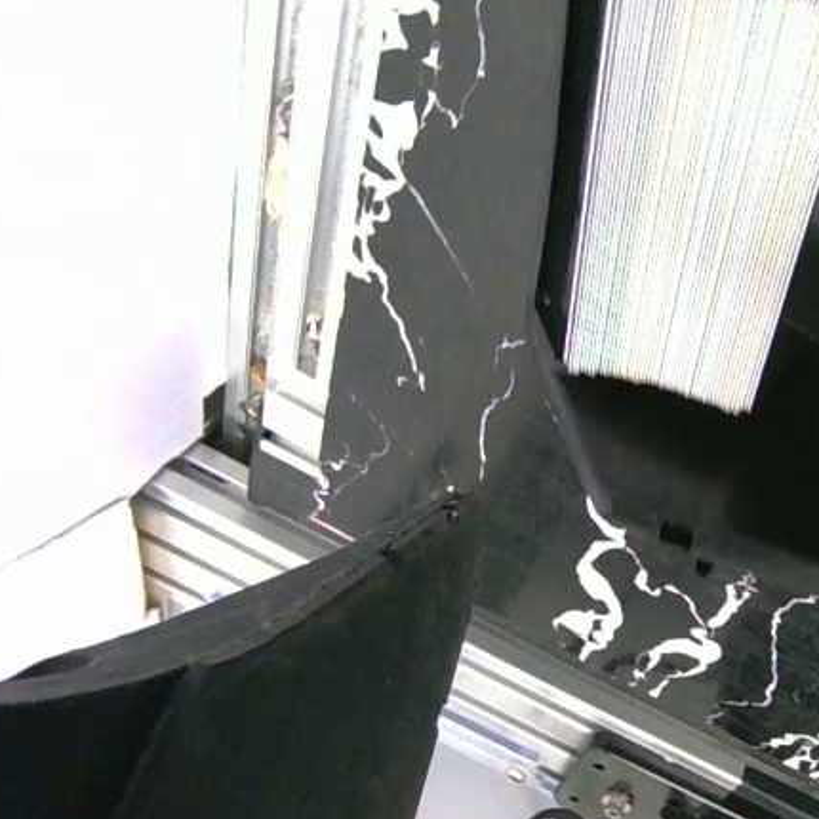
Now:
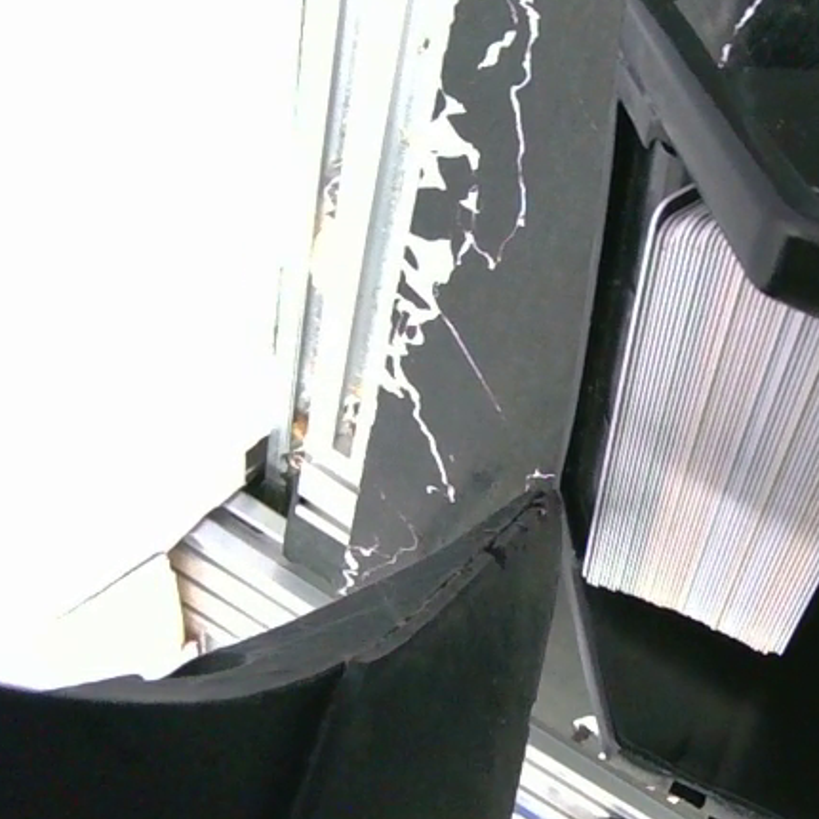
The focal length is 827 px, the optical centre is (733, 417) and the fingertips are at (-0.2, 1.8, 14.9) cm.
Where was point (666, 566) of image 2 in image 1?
[640, 339]
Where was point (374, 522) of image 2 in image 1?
[345, 429]
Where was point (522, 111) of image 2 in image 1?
out of view
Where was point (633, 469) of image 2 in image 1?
[603, 244]
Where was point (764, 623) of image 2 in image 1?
[733, 381]
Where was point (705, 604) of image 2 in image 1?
[678, 372]
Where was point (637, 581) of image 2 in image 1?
[614, 361]
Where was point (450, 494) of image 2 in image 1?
[420, 382]
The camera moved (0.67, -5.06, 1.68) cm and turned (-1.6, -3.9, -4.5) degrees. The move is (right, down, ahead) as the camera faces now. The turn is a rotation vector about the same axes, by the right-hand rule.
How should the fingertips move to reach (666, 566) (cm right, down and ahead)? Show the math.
In image 1: (640, 339)
Lens distortion: small
With the camera's turn undone = (640, 339) rotated by (1.6, 3.9, 4.5) degrees = (704, 311)
Shift in y = 311 - 566 = -255 px
Pixels from centre = 311 - 417 = -106 px
Depth = (focal length · move down - pixels from centre · move ahead) / shift = (827 · (-5.06) - (-106) · 1.68) / (-255) = (-4184.62 - (-178.08)) / (-255) = -4006.54 / (-255) = 15.7 cm
Right of the camera = (x - centre x) · depth / focal length = (666 - 733) · 15.7 / 827 = -1.3 cm
Down from the camera = (y - centre y) · depth / focal length = (566 - 417) · 15.7 / 827 = 2.8 cm
From the fingertips = (right, down, depth) - fingertips = (-1.3, 2.8, 15.7) - (-0.2, 1.8, 14.9) = (-1.1, 1.0, 0.8) cm
Between the fingers? maybe
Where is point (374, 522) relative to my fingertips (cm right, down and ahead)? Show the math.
In image 1: (345, 429)
Lens distortion: small
With the camera's turn undone = (345, 429) rotated by (1.6, 3.9, 4.5) degrees = (413, 378)
Shift in y = 378 - 522 = -144 px
Pixels from centre = 378 - 417 = -39 px
Depth = (focal length · move down - pixels from centre · move ahead) / shift = (827 · (-5.06) - (-39) · 1.68) / (-144) = (-4184.62 - (-65.52)) / (-144) = -4119.1 / (-144) = 28.6 cm
Right of the camera = (x - centre x) · depth / focal length = (374 - 733) · 28.6 / 827 = -12.4 cm
Down from the camera = (y - centre y) · depth / focal length = (522 - 417) · 28.6 / 827 = 3.6 cm
From the fingertips = (right, down, depth) - fingertips = (-12.4, 3.6, 28.6) - (-0.2, 1.8, 14.9) = (-12.2, 1.8, 13.7) cm
Between the fingers? no
